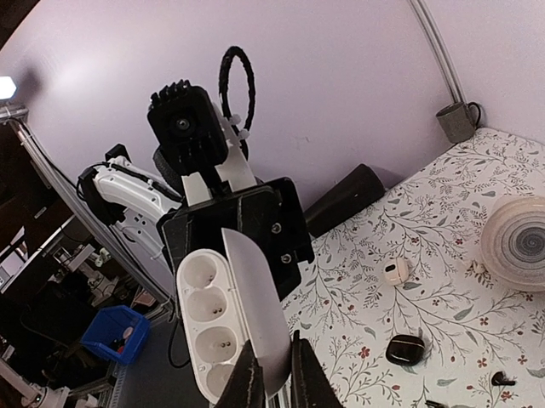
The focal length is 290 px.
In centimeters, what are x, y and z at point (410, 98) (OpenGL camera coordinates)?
(36.0, 27.3, -66.9)

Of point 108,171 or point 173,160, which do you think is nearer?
point 173,160

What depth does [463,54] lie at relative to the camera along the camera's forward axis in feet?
1.794

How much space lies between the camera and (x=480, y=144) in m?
0.590

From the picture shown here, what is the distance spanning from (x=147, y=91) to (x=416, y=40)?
0.682m

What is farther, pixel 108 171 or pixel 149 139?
pixel 149 139

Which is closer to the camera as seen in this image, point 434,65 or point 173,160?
point 173,160

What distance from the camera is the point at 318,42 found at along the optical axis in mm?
597

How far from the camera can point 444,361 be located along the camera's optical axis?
0.975 feet

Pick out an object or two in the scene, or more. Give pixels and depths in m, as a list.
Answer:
- lid (253,297): 0.097 m
- sockets (204,302): 0.107 m

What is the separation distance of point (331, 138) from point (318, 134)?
36mm

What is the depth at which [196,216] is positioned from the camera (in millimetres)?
178

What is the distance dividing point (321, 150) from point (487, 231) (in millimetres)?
428

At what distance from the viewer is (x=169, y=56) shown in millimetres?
572

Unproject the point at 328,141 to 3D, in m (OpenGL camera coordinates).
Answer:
(0.134, 0.149, -0.692)

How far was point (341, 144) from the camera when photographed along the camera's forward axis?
69.8 cm

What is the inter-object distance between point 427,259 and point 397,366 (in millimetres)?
199

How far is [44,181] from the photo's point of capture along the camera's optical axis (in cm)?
70.2
